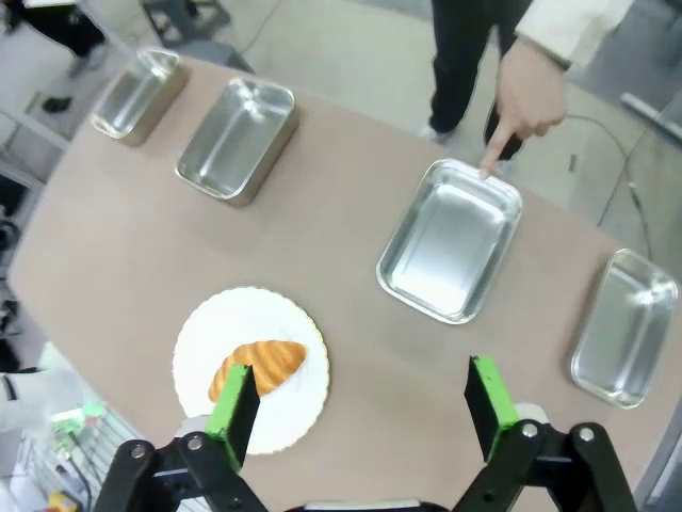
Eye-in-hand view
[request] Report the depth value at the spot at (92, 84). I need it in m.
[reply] About 1.911 m.
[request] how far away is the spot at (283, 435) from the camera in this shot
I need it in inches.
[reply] About 18.0 in.
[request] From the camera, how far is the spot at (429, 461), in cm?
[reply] About 43.6 cm.
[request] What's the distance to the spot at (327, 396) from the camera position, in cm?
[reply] About 47.2 cm.
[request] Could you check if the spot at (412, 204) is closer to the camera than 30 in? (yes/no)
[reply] Yes.
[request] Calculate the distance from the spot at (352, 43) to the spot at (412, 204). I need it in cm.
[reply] About 157.8 cm.
